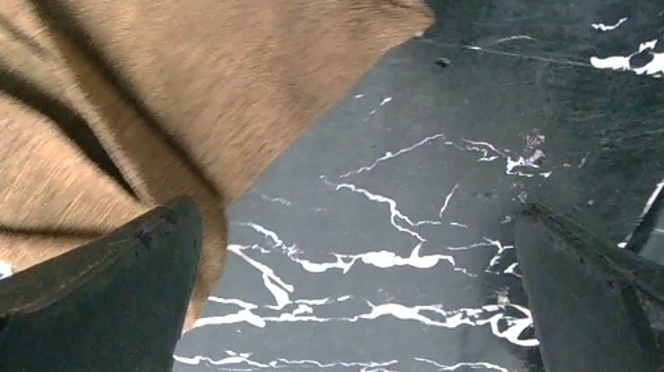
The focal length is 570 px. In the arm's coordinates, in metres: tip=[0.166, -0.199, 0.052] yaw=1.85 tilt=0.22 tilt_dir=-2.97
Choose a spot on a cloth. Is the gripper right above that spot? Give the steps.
Cloth: pixel (110, 3)
Going straight down, the gripper lands at: (355, 123)
Error right in the picture ≈ -0.060 m
Error up in the picture ≈ 0.046 m
Picture right, in the arm's axes = (cos(yaw), sin(yaw)) = (cos(1.85), sin(1.85)) = (-0.276, 0.961)
Picture up, in the arm's axes = (-sin(yaw), cos(yaw)) = (-0.961, -0.276)
Move = error right × picture right + error up × picture up = -0.060 × (-0.276, 0.961) + 0.046 × (-0.961, -0.276) = (-0.028, -0.070) m
New position = tip + move = (0.166, -0.199) + (-0.028, -0.070) = (0.138, -0.269) m
Length of the move = √((-0.028)² + (-0.070)²) = 0.075 m
Lined up (within 0.02 m)? 0.075 ≥ 0.02, so no
